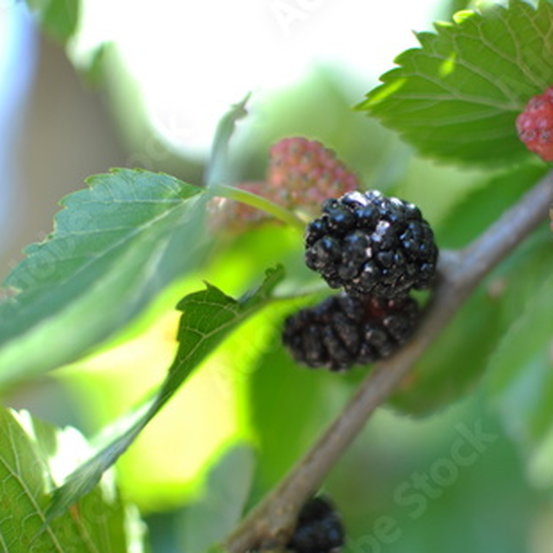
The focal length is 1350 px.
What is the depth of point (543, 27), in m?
0.210
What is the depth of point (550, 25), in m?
0.210
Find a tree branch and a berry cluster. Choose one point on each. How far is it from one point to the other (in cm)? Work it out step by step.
Tree branch: at (398, 366), depth ≈ 22.7 cm
Berry cluster: at (366, 279), depth ≈ 21.0 cm
Offset across the image ≈ 1.6 cm
Depth offset = 22.7 - 21.0 = 1.7 cm
Distance = sqrt(offset across the image^2 + depth offset^2) = sqrt(1.6^2 + 1.7^2) = 2.3 cm
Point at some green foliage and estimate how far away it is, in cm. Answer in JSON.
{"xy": [82, 280], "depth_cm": 18.2}
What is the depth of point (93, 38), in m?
0.279
